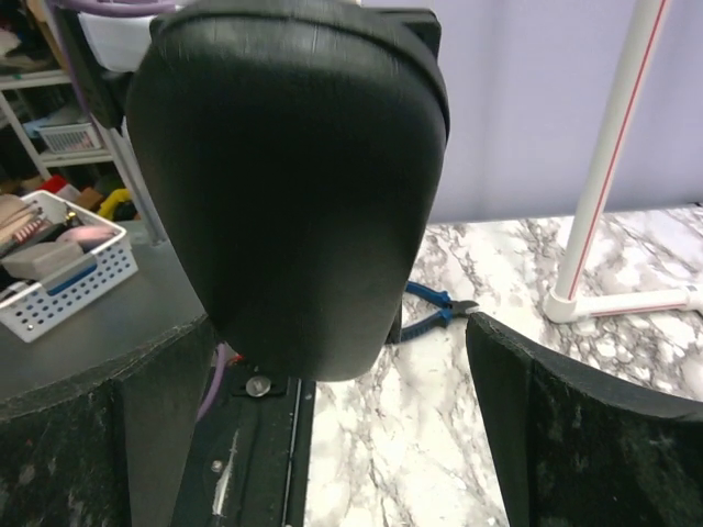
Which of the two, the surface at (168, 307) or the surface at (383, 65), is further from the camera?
The surface at (168, 307)
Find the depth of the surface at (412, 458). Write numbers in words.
Forty-five centimetres
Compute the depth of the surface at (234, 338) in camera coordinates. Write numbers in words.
Fourteen centimetres
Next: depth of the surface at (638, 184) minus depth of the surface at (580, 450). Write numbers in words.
Seventy centimetres
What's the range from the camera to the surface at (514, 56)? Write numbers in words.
Sixty-three centimetres
